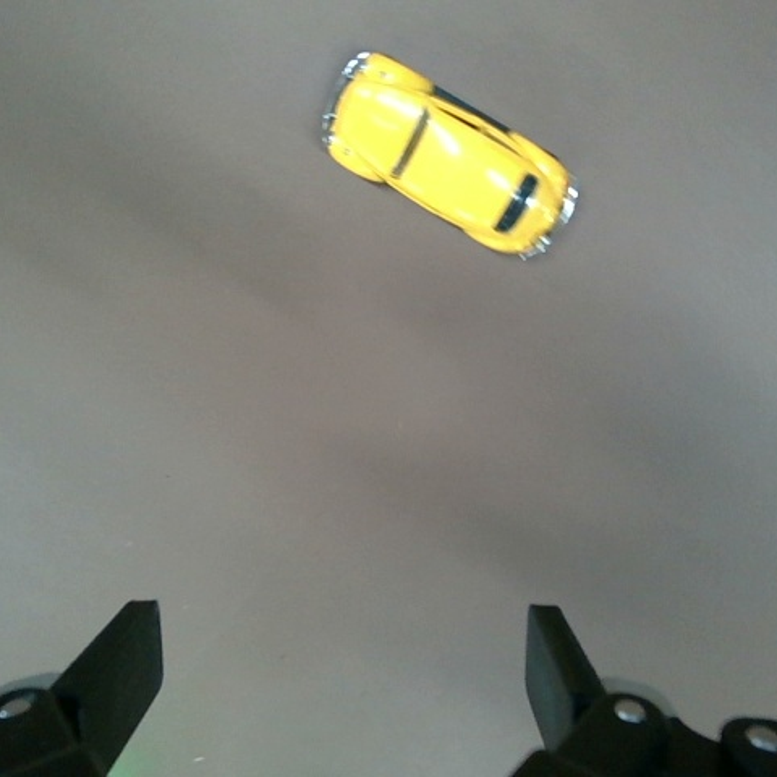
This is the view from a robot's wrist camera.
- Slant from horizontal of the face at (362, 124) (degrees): 21°
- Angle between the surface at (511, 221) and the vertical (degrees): 61°
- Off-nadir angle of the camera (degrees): 24°
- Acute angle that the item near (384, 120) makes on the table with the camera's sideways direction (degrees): 27°
